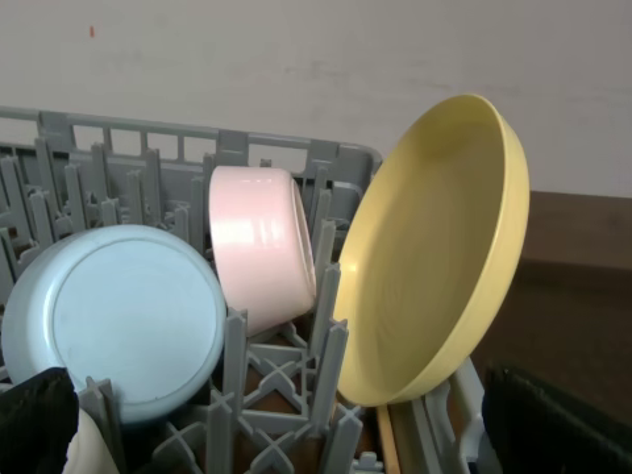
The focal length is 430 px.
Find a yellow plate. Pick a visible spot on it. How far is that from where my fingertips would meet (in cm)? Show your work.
Where the fingertips would meet: at (270, 388), depth ≈ 9.5 cm
Yellow plate: at (433, 244), depth ≈ 25.5 cm
Forward = object depth − fingertip depth = 25.5 − 9.5 = 16.0 cm
Right of the fingertips ≈ 9.6 cm
Down from the fingertips ≈ -3.0 cm
Distance = √(forward² + right² + down²) = √(16.0² + 9.6² + (-3.0)²) = 18.9 cm
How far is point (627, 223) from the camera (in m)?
0.58
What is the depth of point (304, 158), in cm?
48.2
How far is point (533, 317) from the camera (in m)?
0.38
